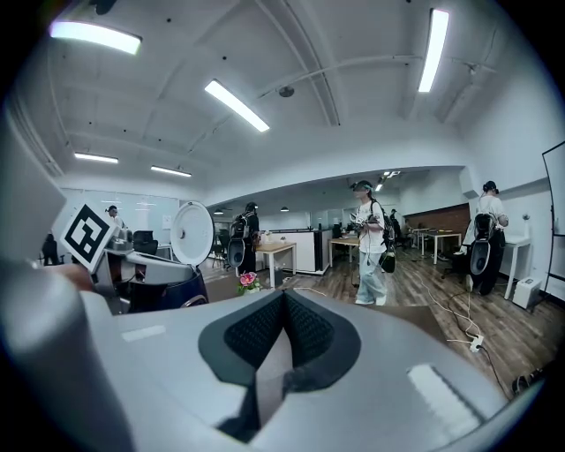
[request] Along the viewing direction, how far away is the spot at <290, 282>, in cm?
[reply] around 248.4 cm
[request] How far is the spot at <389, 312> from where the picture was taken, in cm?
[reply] around 38.3 cm
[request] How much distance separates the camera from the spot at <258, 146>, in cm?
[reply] around 352.3 cm
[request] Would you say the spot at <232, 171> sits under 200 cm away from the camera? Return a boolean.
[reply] false
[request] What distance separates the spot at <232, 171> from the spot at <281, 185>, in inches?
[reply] around 80.2 in
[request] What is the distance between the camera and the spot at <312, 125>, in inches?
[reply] around 106.5 in
